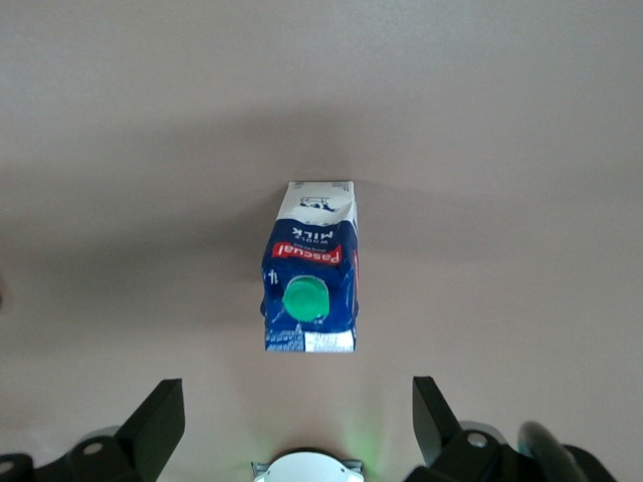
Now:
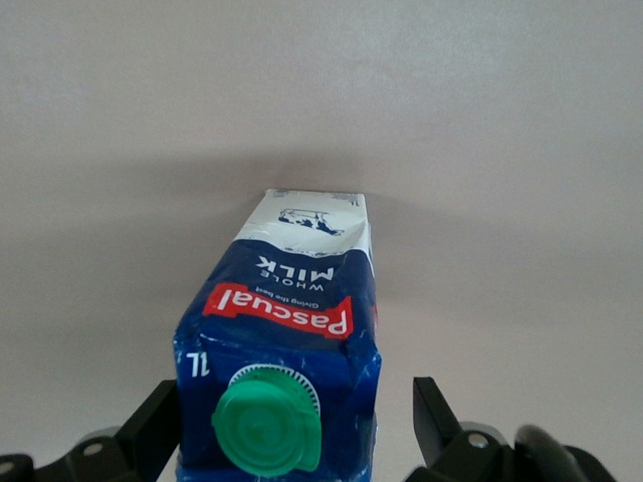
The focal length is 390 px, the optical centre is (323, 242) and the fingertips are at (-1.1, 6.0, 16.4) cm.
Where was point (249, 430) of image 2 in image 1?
[298, 302]
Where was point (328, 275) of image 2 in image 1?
[329, 235]
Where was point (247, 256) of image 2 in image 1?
[287, 228]
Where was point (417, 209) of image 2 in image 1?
[389, 188]
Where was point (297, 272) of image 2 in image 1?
[313, 234]
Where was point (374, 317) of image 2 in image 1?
[354, 255]
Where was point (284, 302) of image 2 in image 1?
[308, 249]
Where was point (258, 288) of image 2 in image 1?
[295, 244]
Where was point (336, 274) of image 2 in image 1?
[334, 234]
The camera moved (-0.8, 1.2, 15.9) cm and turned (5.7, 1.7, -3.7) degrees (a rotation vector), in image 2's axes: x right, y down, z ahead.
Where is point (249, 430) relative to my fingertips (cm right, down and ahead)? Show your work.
In image 1: (298, 302)
Lens distortion: small
Corrected for the turn = (298, 302) rotated by (-5.7, -1.7, 3.7) degrees = (281, 340)
Shift in y = 340 − 430 = -90 px
Pixels from centre = 340 − 242 = 98 px
Depth = (focal length × move down − pixels from centre × move ahead) ÷ shift = (390 × 1.2 − 98 × 15.9) ÷ (-90) = (468 − 1558.2) ÷ (-90) = -1090.2 ÷ (-90) = 12.1 cm
Right of the camera = (x − centre x) × depth ÷ focal length = (249 − 323) × 12.1 ÷ 390 = -2.3 cm
Down from the camera = (y − centre y) × depth ÷ focal length = (430 − 242) × 12.1 ÷ 390 = 5.8 cm
Offset = (right, down, depth) − fingertips = (-2.3, 5.8, 12.1) − (-1.1, 6.0, 16.4) = (-1.2, -0.2, -4.3) cm
Between the fingers? maybe
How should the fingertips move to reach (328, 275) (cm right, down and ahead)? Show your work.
In image 1: (329, 235)
Lens distortion: small, but the shift is too small to rely on once the turn is undone
Depth by eye ≈ 17.6 cm
Right of the camera = (x − centre x) × depth ÷ focal length = (328 − 323) × 17.6 ÷ 390 = 0.2 cm
Down from the camera = (y − centre y) × depth ÷ focal length = (275 − 242) × 17.6 ÷ 390 = 1.5 cm
Offset = (right, down, depth) − fingertips = (0.2, 1.5, 17.6) − (-1.1, 6.0, 16.4) = (1.3, -4.5, 1.2) cm
Between the fingers? no
